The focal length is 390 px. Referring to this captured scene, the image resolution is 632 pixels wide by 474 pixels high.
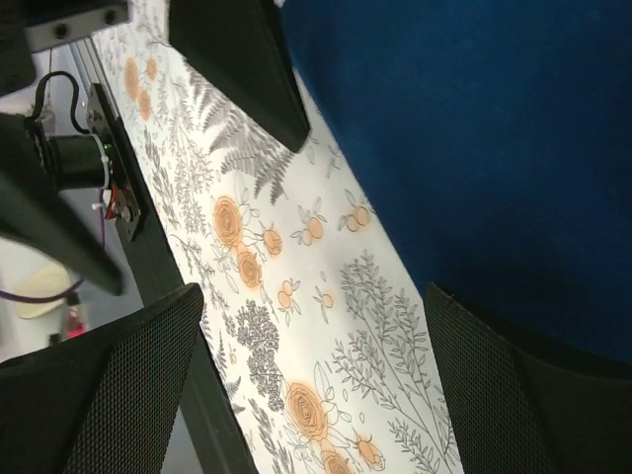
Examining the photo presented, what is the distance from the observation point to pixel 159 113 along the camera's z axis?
0.355 m

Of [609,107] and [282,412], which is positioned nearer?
[609,107]

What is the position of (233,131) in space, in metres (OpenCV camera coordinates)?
(-0.058, -0.076, 0.269)

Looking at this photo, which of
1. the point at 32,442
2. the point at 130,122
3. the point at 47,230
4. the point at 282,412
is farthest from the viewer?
the point at 130,122

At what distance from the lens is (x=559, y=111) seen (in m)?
0.117

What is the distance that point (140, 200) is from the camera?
0.425 meters

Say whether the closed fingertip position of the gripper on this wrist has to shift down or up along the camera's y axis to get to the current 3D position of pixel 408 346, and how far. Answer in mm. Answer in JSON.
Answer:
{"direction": "down", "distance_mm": 32}

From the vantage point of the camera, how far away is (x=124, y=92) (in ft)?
1.352

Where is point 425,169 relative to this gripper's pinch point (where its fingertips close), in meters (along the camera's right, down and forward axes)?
(0.045, -0.048, 0.007)

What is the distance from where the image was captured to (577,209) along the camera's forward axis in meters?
0.119

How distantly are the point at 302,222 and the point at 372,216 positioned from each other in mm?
53

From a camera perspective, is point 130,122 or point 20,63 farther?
point 130,122

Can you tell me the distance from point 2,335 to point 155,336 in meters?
2.306

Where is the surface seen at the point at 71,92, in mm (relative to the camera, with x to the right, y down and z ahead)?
(-364, -222, 571)

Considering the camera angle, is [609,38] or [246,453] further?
[246,453]

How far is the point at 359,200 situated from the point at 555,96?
0.097m

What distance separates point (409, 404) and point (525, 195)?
0.392 ft

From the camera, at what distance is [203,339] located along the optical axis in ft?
1.201

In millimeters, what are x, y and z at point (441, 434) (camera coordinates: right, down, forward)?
(60, 91, 183)

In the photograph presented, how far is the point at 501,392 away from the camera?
0.087 meters

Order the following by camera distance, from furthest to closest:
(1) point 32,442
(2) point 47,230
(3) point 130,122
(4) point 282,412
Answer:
(3) point 130,122 > (4) point 282,412 > (2) point 47,230 > (1) point 32,442

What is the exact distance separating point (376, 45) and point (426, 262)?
3.66 inches

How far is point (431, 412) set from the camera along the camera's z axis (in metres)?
0.185

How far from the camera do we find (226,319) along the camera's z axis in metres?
0.323

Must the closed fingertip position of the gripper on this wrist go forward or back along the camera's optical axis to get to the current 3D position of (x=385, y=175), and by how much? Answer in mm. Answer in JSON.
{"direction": "forward", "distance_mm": 23}

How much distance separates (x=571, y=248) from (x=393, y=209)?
0.072m

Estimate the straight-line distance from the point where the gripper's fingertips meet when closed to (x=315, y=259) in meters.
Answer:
0.079
